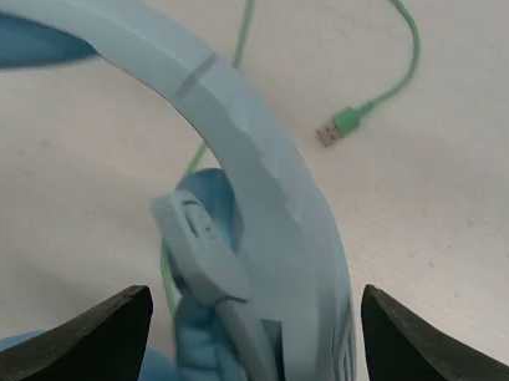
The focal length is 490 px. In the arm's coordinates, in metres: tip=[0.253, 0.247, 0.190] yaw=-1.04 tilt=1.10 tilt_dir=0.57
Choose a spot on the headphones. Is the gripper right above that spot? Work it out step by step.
Headphones: at (263, 328)
Going straight down, the gripper lands at: (254, 299)
Gap right in the picture ~ 0.005 m
Gap up in the picture ~ -0.010 m
Picture right, in the arm's axes = (cos(yaw), sin(yaw)) = (cos(-1.04), sin(-1.04)) = (0.506, -0.862)
Picture up, in the arm's axes = (-sin(yaw), cos(yaw)) = (0.862, 0.506)
Move = gap right * picture right + gap up * picture up = 0.005 * (0.506, -0.862) + (-0.010) * (0.862, 0.506) = (-0.006, -0.009) m
New position = tip + move = (0.253, 0.247) + (-0.006, -0.009) = (0.247, 0.238) m
Length of the move = sqrt((-0.006)**2 + (-0.009)**2) = 0.011 m
Lined up (within 0.02 m)? 0.011 < 0.02, so yes
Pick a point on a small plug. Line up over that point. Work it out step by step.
Small plug: at (345, 120)
Going straight down, the gripper lands at: (254, 299)
Gap right in the picture ~ 0.040 m
Gap up in the picture ~ 0.138 m
Picture right, in the arm's axes = (cos(yaw), sin(yaw)) = (cos(-1.04), sin(-1.04)) = (0.506, -0.862)
Picture up, in the arm's axes = (-sin(yaw), cos(yaw)) = (0.862, 0.506)
Move = gap right * picture right + gap up * picture up = 0.040 * (0.506, -0.862) + 0.138 * (0.862, 0.506) = (0.139, 0.035) m
New position = tip + move = (0.253, 0.247) + (0.139, 0.035) = (0.392, 0.282) m
Length of the move = sqrt(0.139**2 + 0.035**2) = 0.143 m
Lined up to begin with (within 0.02 m)? 0.143 >= 0.02, so no
